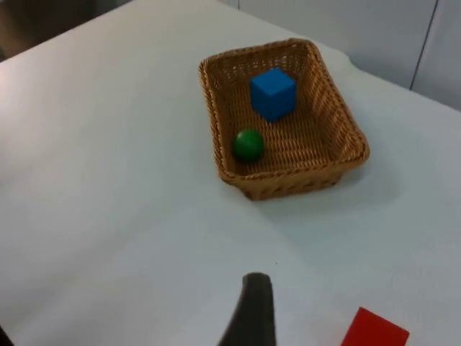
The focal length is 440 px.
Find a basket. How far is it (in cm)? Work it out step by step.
Location: (288, 184)
Edge pixels: (212, 132), (346, 106)
Span in pixels = √((346 − 212)² + (132 − 106)²) = 136 px
Actual span ≈ 18.8 cm
Distance = focal length × actual span ÷ span in pixels = 440 × 18.8 ÷ 136 = 60.8 cm
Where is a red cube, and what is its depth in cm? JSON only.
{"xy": [375, 329], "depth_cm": 40.9}
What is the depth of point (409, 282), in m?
0.496
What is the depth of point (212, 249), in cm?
53.6
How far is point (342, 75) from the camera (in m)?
0.771
